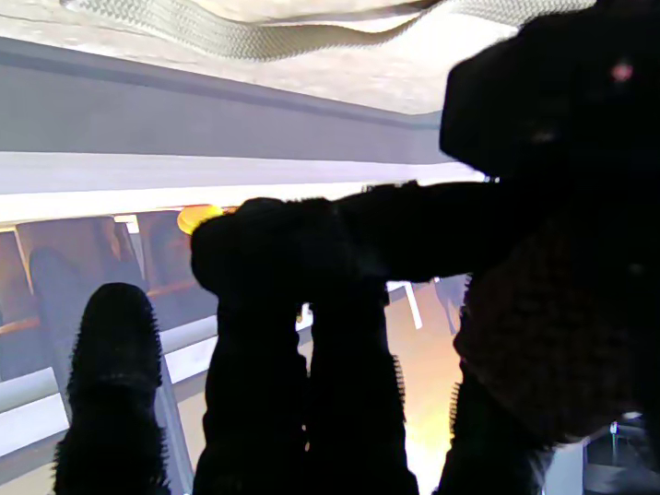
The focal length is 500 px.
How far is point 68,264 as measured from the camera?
37.5 cm

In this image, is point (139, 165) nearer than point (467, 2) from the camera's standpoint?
No

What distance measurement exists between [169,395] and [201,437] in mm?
49

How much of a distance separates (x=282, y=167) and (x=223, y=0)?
25.7 centimetres

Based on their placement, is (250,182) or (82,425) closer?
(82,425)

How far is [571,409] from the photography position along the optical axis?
0.094 meters

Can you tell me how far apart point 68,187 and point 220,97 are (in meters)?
0.206

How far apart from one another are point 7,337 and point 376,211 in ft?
1.064

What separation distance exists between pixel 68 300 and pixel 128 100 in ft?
0.608

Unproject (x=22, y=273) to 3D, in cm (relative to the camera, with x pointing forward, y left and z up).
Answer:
(34.8, 21.3, -1.8)

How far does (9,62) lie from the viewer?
0.372m

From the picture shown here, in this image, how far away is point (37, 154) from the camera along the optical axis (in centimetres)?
37.4

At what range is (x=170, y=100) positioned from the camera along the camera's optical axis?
48.6 centimetres

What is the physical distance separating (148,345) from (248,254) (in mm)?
45

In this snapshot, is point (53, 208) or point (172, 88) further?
point (172, 88)

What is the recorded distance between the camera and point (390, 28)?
1.418ft

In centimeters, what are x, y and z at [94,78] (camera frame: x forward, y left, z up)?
(42.5, 19.5, 13.9)

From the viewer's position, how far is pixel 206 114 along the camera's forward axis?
1.703 feet

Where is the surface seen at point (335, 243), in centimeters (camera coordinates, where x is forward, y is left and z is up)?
(10.3, -0.1, 0.1)

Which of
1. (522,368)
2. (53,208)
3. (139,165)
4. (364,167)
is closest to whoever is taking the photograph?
(522,368)

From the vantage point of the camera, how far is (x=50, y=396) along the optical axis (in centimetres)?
34.2

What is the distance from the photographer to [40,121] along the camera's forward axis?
0.381 m

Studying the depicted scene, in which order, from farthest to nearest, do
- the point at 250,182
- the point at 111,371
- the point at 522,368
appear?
the point at 250,182 → the point at 111,371 → the point at 522,368
